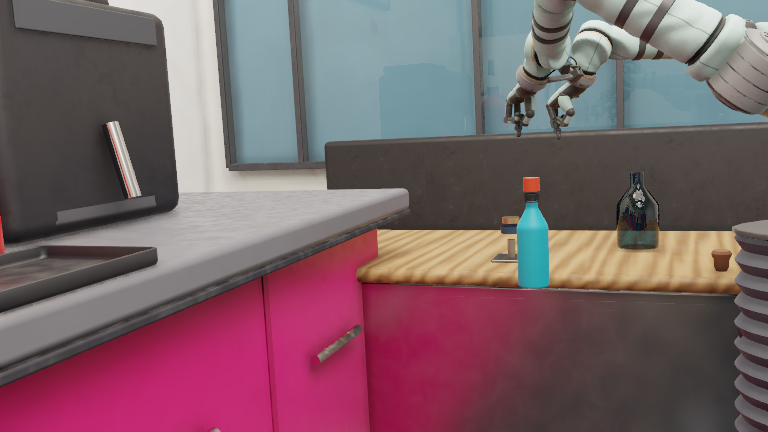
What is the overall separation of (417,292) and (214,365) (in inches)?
26.87

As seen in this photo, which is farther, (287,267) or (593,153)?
(593,153)

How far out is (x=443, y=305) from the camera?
1779 mm

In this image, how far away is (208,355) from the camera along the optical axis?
47.96 inches

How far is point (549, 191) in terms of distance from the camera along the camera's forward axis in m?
2.290

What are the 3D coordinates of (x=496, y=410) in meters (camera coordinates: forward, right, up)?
(1.768, 0.279, -0.482)

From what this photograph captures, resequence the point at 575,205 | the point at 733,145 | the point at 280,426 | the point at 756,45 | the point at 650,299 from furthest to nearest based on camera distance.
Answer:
1. the point at 575,205
2. the point at 733,145
3. the point at 650,299
4. the point at 280,426
5. the point at 756,45

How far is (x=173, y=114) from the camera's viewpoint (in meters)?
2.951

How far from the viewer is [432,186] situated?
7.963ft

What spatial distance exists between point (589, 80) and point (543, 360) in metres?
0.671

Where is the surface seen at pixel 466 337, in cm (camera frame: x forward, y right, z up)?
(176.9, 20.5, -30.2)

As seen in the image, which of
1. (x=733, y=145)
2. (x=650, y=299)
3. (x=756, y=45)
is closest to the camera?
(x=756, y=45)

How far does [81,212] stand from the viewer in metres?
1.388

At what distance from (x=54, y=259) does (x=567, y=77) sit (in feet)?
3.260

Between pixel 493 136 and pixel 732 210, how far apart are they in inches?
29.53

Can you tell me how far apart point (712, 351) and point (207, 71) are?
233.2cm

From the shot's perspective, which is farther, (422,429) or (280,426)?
(422,429)

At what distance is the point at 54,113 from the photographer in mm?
1327

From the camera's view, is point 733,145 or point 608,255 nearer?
point 608,255

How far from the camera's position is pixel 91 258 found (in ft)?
3.446

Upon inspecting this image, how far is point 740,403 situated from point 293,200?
1.091m

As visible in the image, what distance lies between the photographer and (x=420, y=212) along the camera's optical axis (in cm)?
245.5

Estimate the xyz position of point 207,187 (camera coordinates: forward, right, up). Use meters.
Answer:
(3.173, -0.786, 0.127)
